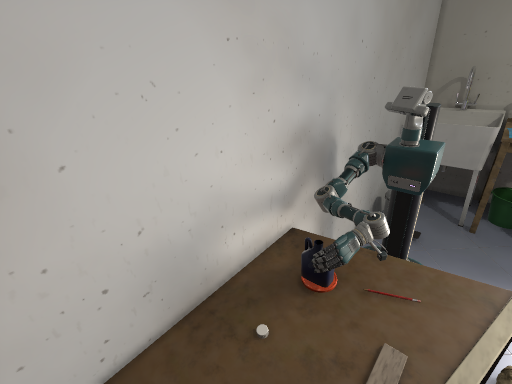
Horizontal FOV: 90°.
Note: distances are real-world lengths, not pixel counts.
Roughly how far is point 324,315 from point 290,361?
18.5 cm

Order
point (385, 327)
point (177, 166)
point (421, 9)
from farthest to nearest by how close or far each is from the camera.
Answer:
point (421, 9) > point (385, 327) > point (177, 166)

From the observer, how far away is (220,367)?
72.1 centimetres

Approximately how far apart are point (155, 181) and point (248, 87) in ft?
1.367

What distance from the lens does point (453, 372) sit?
2.173 ft

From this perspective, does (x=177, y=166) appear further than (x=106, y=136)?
Yes

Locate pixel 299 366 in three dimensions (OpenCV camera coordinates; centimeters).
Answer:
(11.9, 47.7, 70.6)

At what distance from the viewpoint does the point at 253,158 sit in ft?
3.055

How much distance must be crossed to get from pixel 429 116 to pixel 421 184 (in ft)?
1.000

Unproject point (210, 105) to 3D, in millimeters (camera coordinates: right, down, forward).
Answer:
(-130, -247, 737)

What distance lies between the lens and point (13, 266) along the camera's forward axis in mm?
500

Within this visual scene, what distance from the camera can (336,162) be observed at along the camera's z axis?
145.5cm

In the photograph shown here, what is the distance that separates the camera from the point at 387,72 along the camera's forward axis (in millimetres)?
1667

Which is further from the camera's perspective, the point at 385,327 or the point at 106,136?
the point at 385,327

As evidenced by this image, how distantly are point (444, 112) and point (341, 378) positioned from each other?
2.531m

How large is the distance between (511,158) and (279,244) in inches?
95.81

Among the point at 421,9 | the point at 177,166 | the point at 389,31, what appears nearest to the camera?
the point at 177,166

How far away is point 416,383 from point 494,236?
81.81 inches

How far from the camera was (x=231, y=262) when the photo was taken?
995 millimetres

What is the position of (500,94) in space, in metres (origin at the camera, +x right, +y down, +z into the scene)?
(2.019, -0.805, 2.132)

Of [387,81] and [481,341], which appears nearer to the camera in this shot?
[481,341]

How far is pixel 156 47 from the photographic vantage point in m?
0.588

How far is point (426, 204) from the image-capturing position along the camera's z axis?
2550mm
